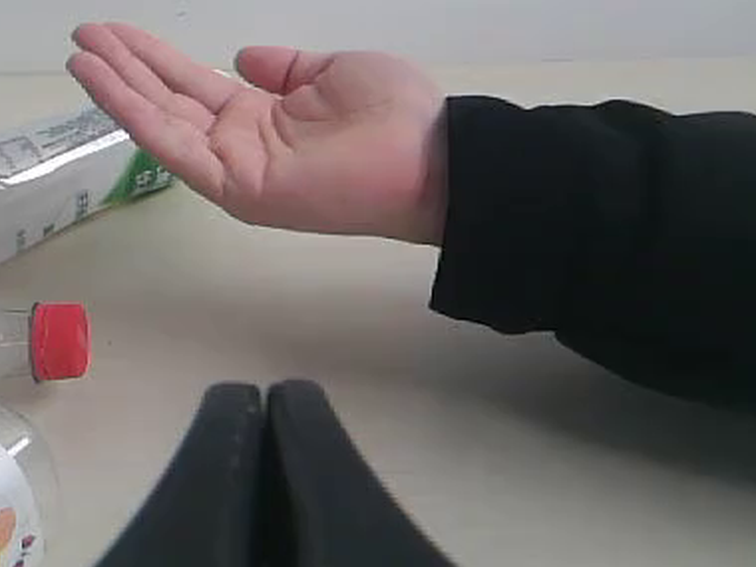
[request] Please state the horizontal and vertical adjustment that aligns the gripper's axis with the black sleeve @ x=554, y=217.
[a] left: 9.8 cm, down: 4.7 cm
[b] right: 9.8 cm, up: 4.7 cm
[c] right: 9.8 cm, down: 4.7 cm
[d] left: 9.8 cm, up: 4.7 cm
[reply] c
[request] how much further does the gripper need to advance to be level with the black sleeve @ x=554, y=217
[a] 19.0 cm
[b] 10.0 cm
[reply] a
